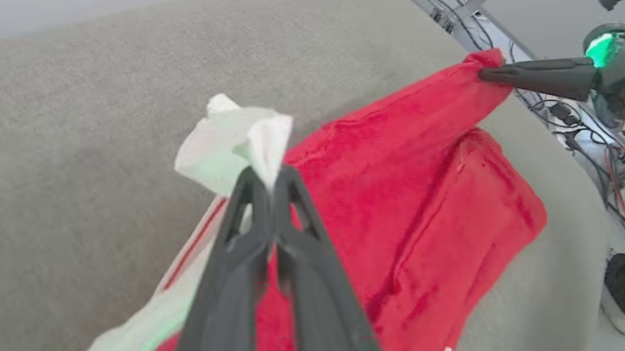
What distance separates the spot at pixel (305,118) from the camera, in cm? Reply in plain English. The estimated depth of the spot at pixel (305,118) from the camera is 39 cm.
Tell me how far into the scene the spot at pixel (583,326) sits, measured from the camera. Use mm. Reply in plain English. Looking through the camera, the spot at pixel (583,326) is about 468 mm away.
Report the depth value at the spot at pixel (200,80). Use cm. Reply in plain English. The range from the camera to the spot at pixel (200,80) is 36 cm.
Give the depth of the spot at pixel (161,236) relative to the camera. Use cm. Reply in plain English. The spot at pixel (161,236) lies at roughly 26 cm from the camera.
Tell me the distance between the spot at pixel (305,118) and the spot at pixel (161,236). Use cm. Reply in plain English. The spot at pixel (161,236) lies at a distance from the spot at pixel (305,118) of about 18 cm.
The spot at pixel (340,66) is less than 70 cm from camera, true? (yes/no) Yes
